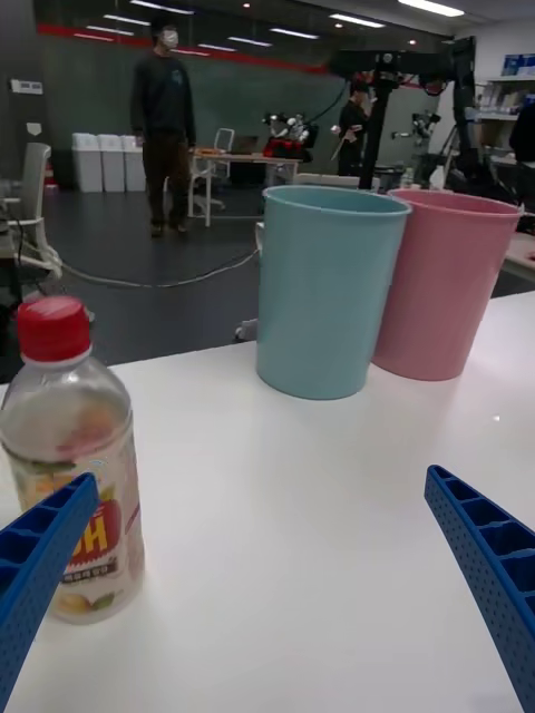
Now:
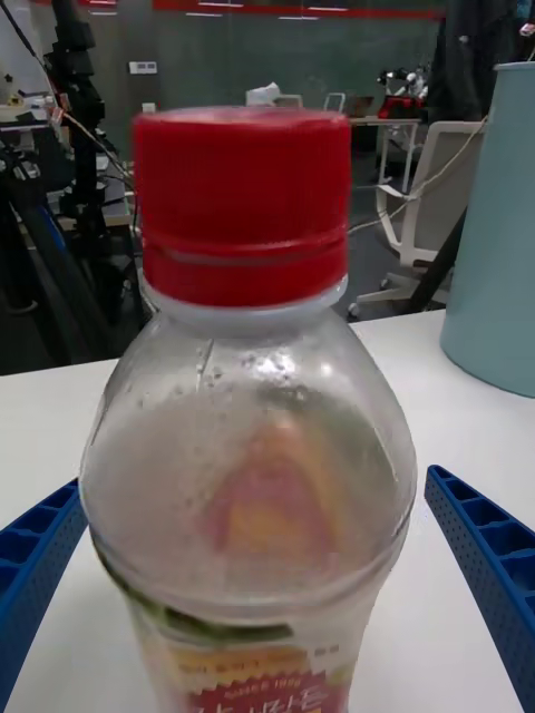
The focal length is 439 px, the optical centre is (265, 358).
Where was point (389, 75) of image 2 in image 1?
[273, 117]
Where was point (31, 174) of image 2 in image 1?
out of view
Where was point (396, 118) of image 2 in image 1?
[279, 157]
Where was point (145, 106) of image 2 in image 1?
[30, 126]
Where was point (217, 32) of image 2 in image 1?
[107, 60]
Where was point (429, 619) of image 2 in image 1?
[200, 523]
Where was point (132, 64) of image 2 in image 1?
[14, 82]
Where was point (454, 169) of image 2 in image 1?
hidden
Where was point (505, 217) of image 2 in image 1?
[272, 286]
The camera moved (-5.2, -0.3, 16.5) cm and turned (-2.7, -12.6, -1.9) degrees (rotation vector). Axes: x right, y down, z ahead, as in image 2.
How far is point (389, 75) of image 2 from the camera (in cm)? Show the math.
Match in image 1: (273, 117)
Lens distortion: small
Corrected for the turn = (273, 117) rotated by (2.7, 12.6, 1.9) degrees = (382, 83)
Disparity in y = 83 - 75 = 8 px, too small to triangulate
Depth by eye: about 513.9 cm
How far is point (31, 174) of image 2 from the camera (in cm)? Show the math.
Match in image 1: out of view, so can't triangulate
Depth by eye: about 54.3 cm
